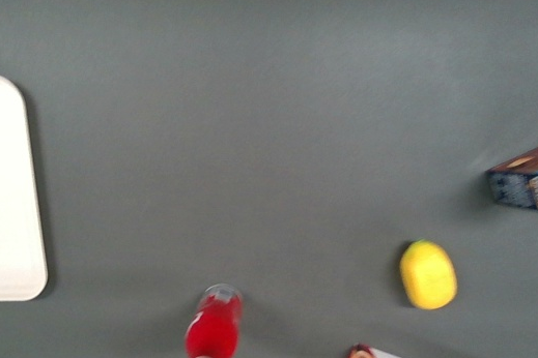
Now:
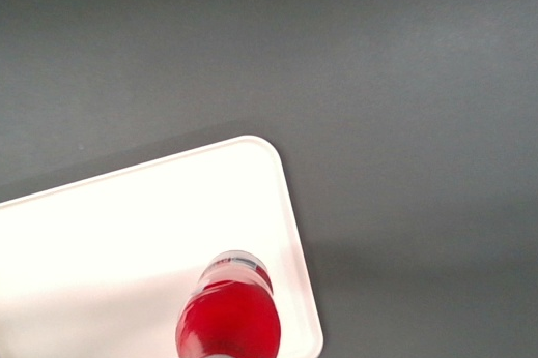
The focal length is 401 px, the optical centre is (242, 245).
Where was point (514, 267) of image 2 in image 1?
[230, 258]
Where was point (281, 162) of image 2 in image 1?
[30, 113]
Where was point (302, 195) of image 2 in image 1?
[46, 147]
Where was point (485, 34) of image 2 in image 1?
[223, 39]
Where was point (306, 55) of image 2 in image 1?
[63, 19]
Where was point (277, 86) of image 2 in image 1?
[34, 41]
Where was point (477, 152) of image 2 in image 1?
[206, 144]
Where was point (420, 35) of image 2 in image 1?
[166, 26]
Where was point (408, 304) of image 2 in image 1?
[132, 271]
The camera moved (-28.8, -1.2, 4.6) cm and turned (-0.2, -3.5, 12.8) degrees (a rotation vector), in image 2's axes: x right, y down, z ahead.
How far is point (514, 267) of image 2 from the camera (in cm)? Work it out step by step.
Match in image 1: (230, 258)
Lens distortion: small
Corrected for the turn = (230, 258) rotated by (0.2, 3.5, -12.8) degrees = (257, 256)
Disparity in x = 257 - 514 = -257 px
Pixels from centre = 257 - 242 = 15 px
Depth = (focal length · move right - pixels from centre · move ahead) / disparity = (401 · (-28.8) - 15 · 4.6) / (-257) = (-11548.8 - 69) / (-257) = -11617.8 / (-257) = 45.2 cm
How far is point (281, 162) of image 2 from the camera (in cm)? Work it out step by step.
Match in image 1: (30, 113)
Lens distortion: small
Corrected for the turn = (30, 113) rotated by (0.2, 3.5, -12.8) degrees = (37, 162)
Disparity in x = 37 - 281 = -244 px
Pixels from centre = 37 - 242 = -205 px
Depth = (focal length · move right - pixels from centre · move ahead) / disparity = (401 · (-28.8) - (-205) · 4.6) / (-244) = (-11548.8 - (-943)) / (-244) = -10605.8 / (-244) = 43.5 cm
